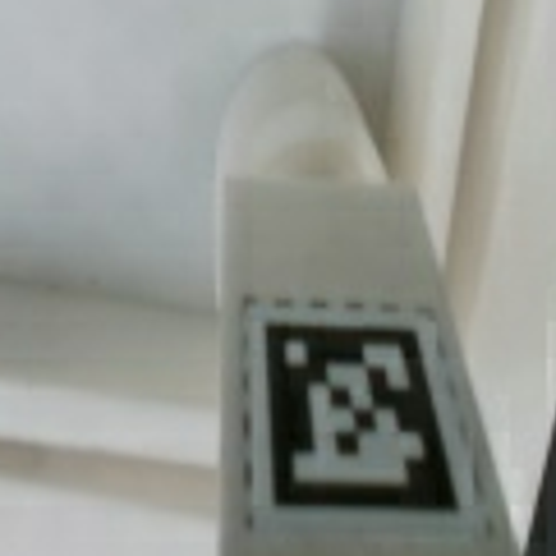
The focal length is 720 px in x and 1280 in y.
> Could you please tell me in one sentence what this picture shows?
The picture is a blurry close-up of a pale piece with a rounded tip and a black-and-white square-patterned marker on it, in front of whitish and cream surfaces.
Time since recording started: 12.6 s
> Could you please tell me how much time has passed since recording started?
12.6 seconds have passed since recording started.
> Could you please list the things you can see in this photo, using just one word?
Marker
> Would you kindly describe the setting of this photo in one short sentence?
The setting is a plain, pale area with whitish and cream surfaces and ledges.
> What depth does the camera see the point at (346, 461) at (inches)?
Roughly 3.1 in
